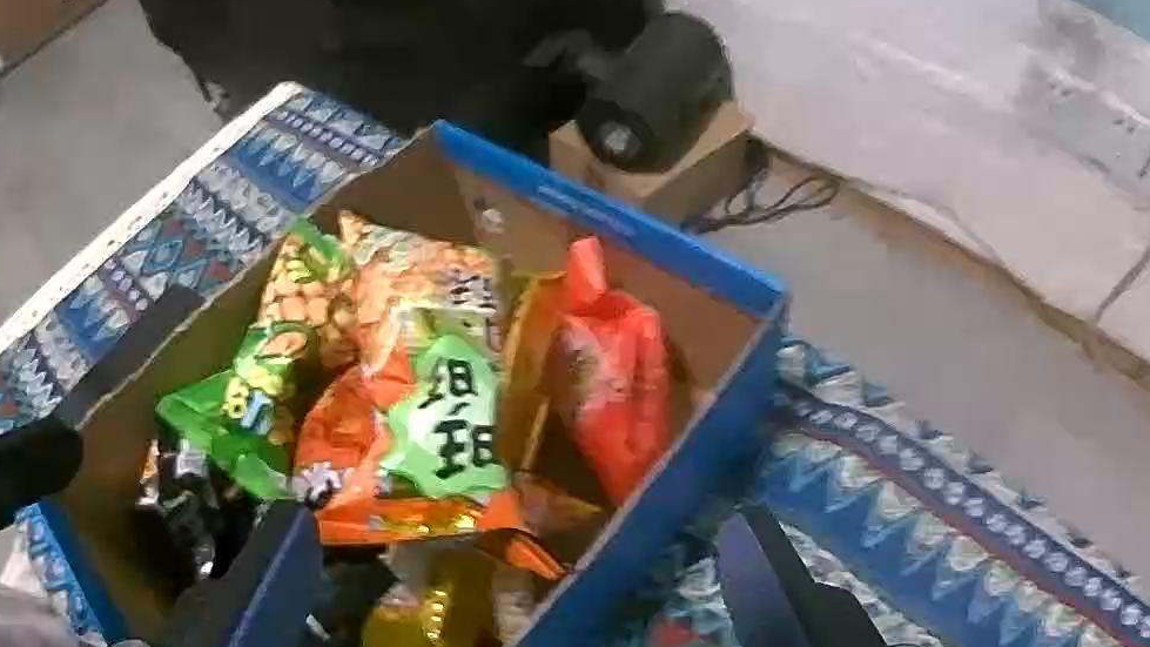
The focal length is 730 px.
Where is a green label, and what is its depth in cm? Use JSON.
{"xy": [450, 409], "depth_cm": 23.4}
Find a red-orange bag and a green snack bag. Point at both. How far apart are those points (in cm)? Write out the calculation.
Red-orange bag: pixel (609, 373), depth ≈ 33.7 cm
Green snack bag: pixel (244, 397), depth ≈ 32.7 cm
Offset across the image ≈ 17.3 cm
Depth offset = 33.7 - 32.7 = 1.0 cm
Straight-line distance = √(offset across the image² + depth offset²) = √(17.3² + 1.0²) = 17.3 cm
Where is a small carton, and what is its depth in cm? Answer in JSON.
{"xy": [680, 180], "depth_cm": 88.3}
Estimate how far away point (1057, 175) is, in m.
0.648
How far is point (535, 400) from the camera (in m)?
0.350
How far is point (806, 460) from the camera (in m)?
0.345
